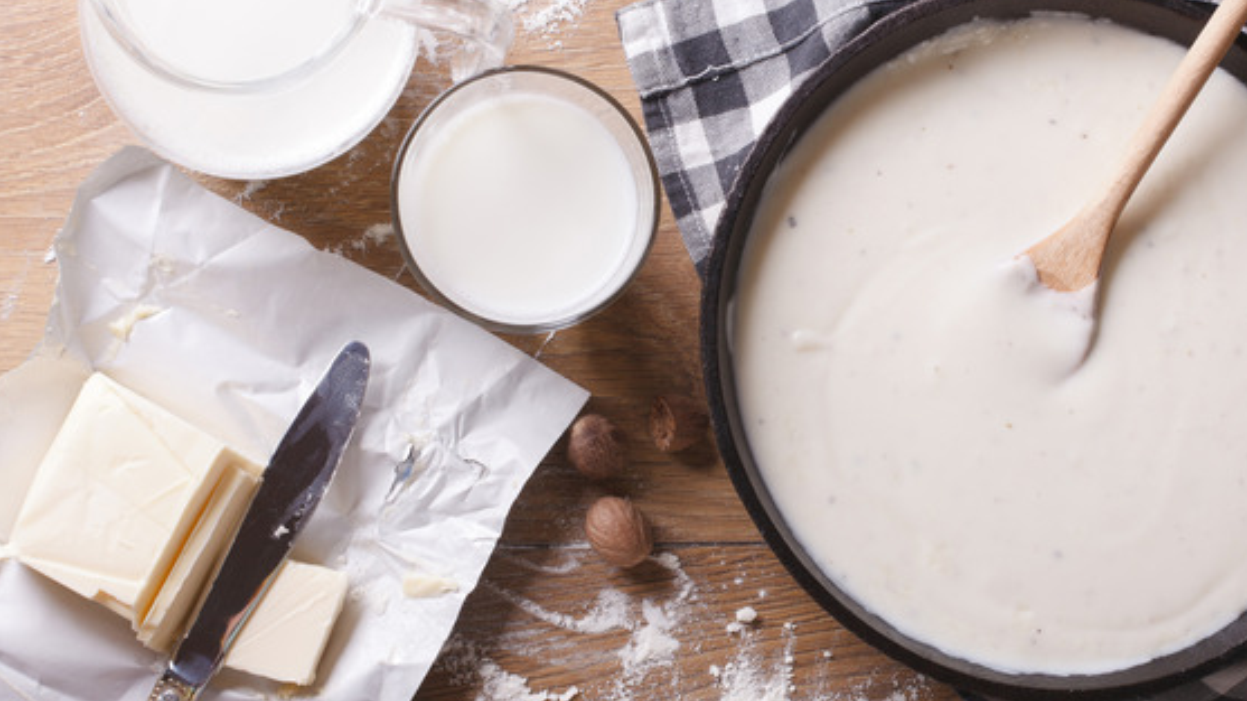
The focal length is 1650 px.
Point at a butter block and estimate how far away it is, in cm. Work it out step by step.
Location: (117, 496)
Edge pixels: (68, 587), (164, 410)
Span in pixels = √((164 − 68)² + (587 − 410)²) = 201 px
Actual span ≈ 7.5 cm
Distance = focal length × actual span / span in pixels = 1650 × 7.5 / 201 = 61.6 cm
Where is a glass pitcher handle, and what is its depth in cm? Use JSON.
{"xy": [453, 19], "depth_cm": 59.8}
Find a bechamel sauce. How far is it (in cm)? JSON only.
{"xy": [995, 370], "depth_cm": 57.3}
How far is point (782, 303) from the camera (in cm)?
57.8
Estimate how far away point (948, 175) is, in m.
0.577
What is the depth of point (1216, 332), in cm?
57.7
